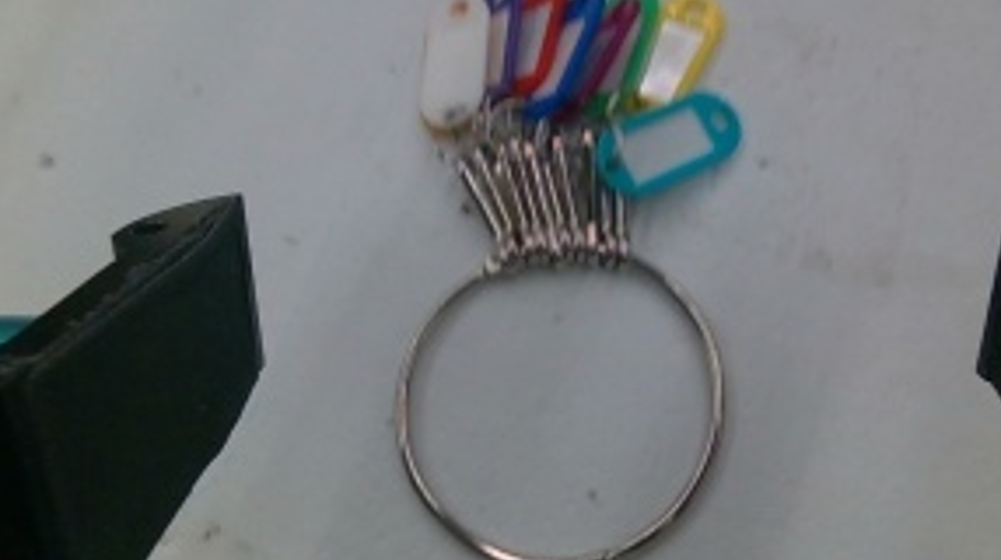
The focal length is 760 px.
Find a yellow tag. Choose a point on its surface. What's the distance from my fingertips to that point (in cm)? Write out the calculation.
Where the fingertips would meet: pixel (607, 236), depth ~ 11.4 cm
Yellow tag: pixel (687, 36), depth ~ 24.2 cm
Forward = object depth - fingertip depth = 24.2 - 11.4 = 12.8 cm
Right of the fingertips ~ 3.7 cm
Down from the fingertips ~ -5.5 cm
Straight-line distance = sqrt(forward**2 + right**2 + down**2) = sqrt(12.8**2 + 3.7**2 + (-5.5)**2) = 14.4 cm
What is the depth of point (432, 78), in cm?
25.0
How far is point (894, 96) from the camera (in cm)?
22.5
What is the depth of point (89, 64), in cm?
27.7
